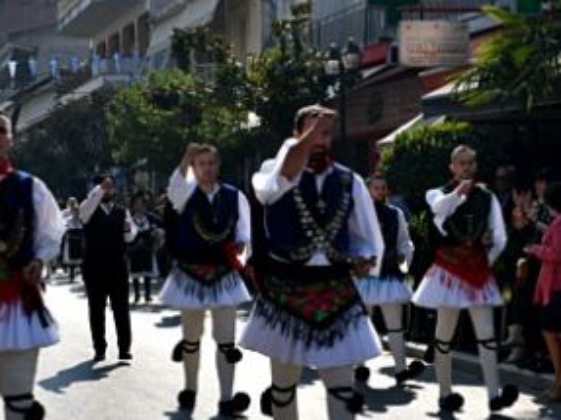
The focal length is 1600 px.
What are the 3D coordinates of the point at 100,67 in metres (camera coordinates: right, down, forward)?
(-7.63, -6.05, 67.79)

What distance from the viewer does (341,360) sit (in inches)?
322

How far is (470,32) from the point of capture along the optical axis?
2841 cm

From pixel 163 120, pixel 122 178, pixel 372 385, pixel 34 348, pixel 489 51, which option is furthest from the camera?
pixel 122 178

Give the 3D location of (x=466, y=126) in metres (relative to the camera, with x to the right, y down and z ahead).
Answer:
(2.03, -0.92, 17.74)

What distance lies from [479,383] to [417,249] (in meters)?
2.97

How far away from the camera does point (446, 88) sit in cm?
2069

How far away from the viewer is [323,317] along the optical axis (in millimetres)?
8277

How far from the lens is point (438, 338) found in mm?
11527

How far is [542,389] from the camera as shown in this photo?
43.6 ft

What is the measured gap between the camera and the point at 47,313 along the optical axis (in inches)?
321

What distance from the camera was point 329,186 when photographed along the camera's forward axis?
8.36 meters

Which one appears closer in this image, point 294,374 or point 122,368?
point 294,374

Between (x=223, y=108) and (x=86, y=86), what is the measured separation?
37.4 metres

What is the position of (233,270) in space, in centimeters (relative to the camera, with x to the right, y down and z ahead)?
(-36, 46, 1215)

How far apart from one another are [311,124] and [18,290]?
1.70m

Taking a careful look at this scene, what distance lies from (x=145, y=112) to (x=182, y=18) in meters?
13.6

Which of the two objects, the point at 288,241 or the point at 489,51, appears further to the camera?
the point at 489,51

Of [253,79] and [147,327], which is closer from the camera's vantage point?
[147,327]

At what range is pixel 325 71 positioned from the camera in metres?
30.5

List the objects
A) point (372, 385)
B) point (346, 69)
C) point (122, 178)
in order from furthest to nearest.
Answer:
1. point (122, 178)
2. point (346, 69)
3. point (372, 385)

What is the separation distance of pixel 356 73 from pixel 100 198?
50.2 feet

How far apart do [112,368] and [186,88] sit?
28.3 m
